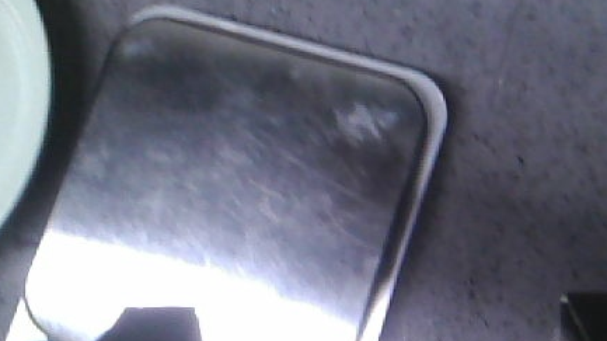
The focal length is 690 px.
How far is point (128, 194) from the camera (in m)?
0.278
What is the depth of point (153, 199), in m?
0.278
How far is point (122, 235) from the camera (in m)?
0.277
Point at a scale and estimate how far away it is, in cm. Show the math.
Position in the image: (247, 176)
Edge pixels: (53, 211), (383, 321)
Size in the image = sqrt((383 - 53)**2 + (321 - 211)**2) = 348 px
True size ~ 13.9 cm
Distance from the camera = focal length * true size / size in the image = 690 * 13.9 / 348 = 27.6 cm
